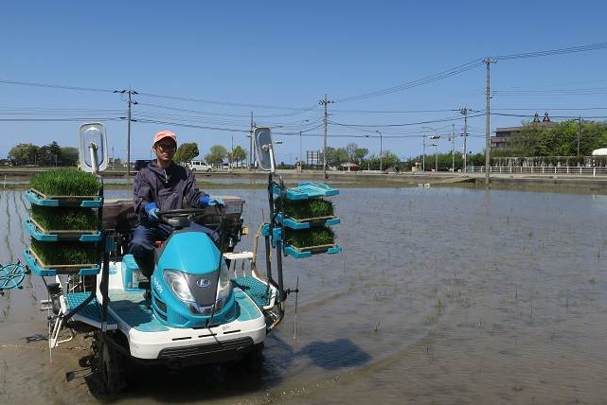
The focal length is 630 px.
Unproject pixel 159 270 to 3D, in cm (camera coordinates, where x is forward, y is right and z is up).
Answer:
(545, -122, -57)

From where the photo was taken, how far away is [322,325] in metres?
8.18

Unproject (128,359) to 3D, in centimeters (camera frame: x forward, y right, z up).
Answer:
(593, -160, -143)

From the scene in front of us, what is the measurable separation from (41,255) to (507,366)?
4.70 m

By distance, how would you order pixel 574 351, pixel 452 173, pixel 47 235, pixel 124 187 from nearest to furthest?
pixel 47 235 → pixel 574 351 → pixel 124 187 → pixel 452 173

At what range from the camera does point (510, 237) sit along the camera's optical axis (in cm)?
1679

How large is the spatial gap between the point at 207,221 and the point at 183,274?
50.6 inches

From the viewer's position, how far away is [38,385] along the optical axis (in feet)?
19.7

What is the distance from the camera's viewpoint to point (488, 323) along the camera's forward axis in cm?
825

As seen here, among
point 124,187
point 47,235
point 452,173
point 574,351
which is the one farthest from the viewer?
point 452,173

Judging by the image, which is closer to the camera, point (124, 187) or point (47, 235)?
point (47, 235)

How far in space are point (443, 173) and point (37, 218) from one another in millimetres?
72923

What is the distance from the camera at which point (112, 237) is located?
233 inches

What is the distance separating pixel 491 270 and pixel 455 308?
11.0ft

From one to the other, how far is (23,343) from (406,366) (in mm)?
4273

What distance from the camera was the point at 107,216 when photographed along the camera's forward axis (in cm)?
673

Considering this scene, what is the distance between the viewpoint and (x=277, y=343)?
7.37m

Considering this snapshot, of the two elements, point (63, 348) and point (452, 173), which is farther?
point (452, 173)

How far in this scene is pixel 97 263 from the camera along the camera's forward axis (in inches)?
229

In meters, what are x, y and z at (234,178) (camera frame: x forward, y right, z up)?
(68.40, -7.42, 2.61)

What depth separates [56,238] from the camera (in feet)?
18.2

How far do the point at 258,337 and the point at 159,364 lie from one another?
83cm

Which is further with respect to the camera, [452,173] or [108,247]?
[452,173]
